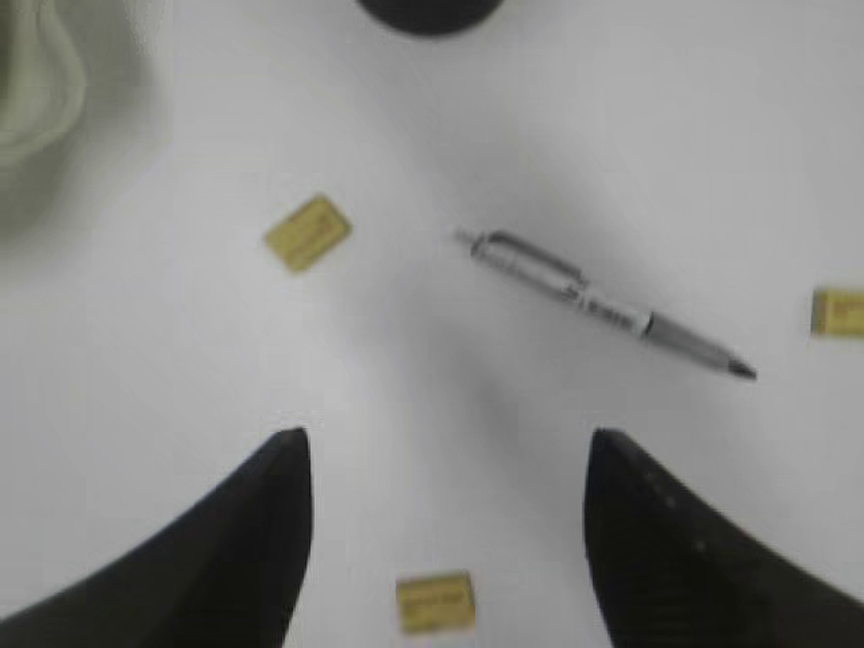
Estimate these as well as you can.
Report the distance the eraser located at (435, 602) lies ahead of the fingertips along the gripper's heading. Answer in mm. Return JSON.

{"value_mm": 135}

